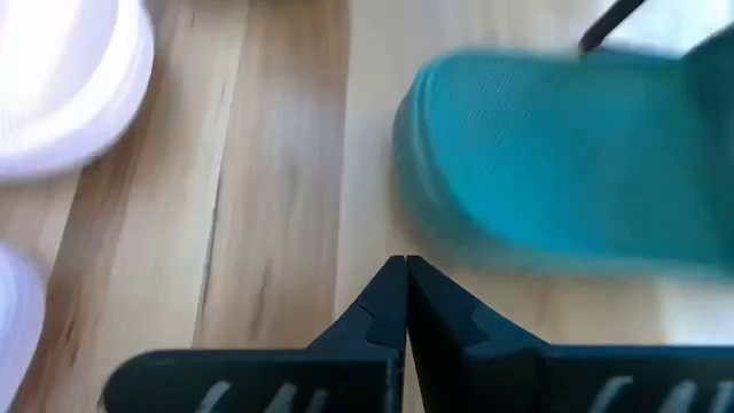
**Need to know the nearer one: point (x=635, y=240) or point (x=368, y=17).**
point (x=635, y=240)

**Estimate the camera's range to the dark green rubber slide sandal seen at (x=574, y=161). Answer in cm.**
14.6

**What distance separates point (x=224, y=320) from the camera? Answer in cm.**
12.3

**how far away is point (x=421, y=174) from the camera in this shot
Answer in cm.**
13.4

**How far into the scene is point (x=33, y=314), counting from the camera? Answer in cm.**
9.6

